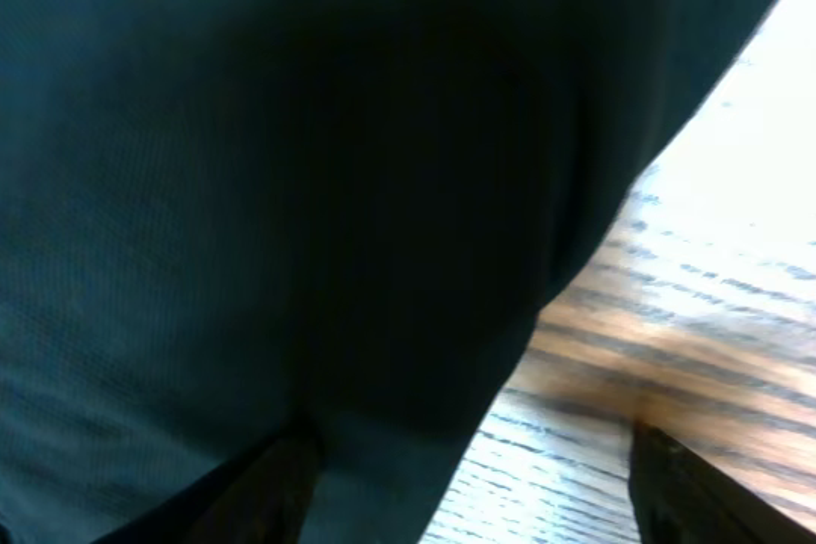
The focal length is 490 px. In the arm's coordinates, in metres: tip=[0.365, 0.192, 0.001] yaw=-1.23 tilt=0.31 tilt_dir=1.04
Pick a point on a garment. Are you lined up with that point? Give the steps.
Garment: at (310, 180)
Going straight down, the gripper lands at: (478, 427)
Error right in the image: about -0.030 m
Error up in the image: about 0.051 m
Image right, in the arm's axes = (cos(yaw), sin(yaw)) = (cos(-1.23), sin(-1.23)) = (0.334, -0.942)
Image up, in the arm's axes = (-sin(yaw), cos(yaw)) = (0.942, 0.334)
Move = error right * image right + error up * image up = -0.030 * (0.334, -0.942) + 0.051 * (0.942, 0.334) = (0.038, 0.045) m
New position = tip + move = (0.365, 0.192) + (0.038, 0.045) = (0.403, 0.237) m
Distance to move = sqrt(0.038^2 + 0.045^2) = 0.059 m
Lined up (within 0.02 m)? 0.059 >= 0.02, so no
